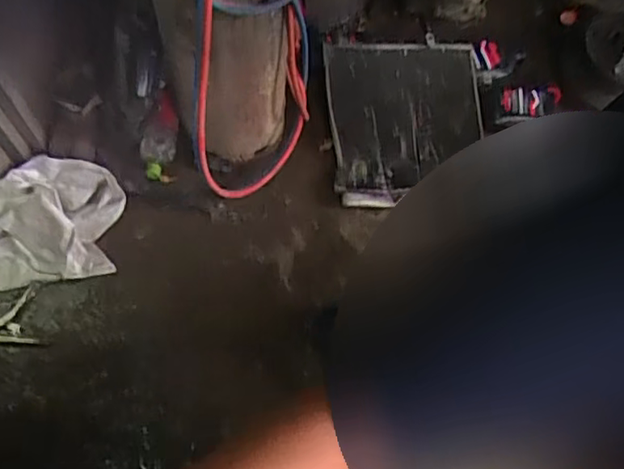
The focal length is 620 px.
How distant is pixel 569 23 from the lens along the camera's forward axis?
157.8 cm

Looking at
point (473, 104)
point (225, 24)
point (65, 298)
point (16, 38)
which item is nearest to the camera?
point (225, 24)

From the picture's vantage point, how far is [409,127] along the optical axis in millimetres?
1491

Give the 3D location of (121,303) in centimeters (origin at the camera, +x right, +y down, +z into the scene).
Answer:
(-42.5, 15.4, 139.1)

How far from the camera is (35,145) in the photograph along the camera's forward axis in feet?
4.545

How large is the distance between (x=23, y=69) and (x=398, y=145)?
32.90 inches

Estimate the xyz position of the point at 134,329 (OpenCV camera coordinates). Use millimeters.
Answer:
(-392, 210, 1376)

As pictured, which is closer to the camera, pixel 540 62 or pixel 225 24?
pixel 225 24

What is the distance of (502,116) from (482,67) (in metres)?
0.134

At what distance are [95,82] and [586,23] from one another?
3.965 ft

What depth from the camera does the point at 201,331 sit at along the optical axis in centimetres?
139.8

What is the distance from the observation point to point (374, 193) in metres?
1.468

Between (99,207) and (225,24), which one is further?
(99,207)

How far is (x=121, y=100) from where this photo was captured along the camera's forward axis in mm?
1386

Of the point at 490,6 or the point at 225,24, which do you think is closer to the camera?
the point at 225,24

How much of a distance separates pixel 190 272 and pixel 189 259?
30mm

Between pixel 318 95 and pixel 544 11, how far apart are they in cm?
61.4

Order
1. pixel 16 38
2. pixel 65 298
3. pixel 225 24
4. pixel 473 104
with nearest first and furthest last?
pixel 225 24
pixel 16 38
pixel 65 298
pixel 473 104

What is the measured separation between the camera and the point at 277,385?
139.1cm

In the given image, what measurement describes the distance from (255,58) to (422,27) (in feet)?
1.871

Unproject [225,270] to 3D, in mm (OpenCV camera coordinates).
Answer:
(-201, 83, 1441)

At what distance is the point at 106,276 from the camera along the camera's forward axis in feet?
4.548

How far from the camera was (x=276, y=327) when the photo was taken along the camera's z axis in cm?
141.6
